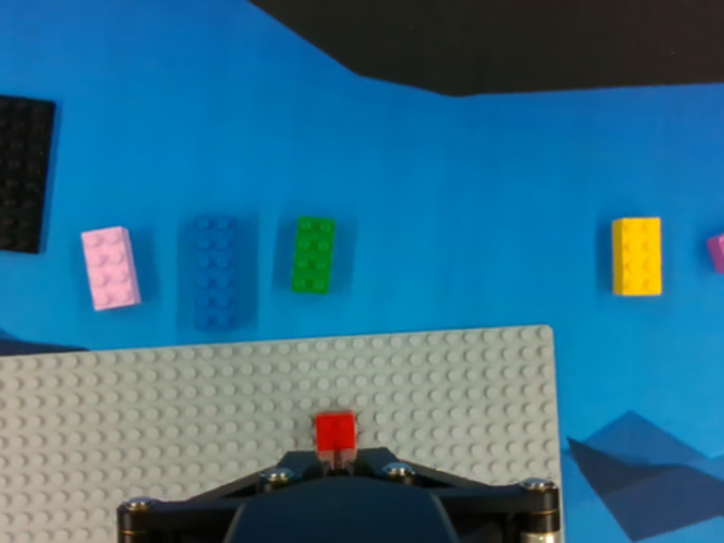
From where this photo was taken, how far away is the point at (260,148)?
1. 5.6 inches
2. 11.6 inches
2

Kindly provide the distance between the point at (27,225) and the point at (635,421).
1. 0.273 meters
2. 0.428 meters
1

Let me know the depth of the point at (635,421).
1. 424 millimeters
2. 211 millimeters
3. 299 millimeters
3

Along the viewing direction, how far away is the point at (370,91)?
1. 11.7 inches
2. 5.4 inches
1

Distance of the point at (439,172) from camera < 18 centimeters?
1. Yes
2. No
2

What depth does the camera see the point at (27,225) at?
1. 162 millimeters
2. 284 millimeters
2

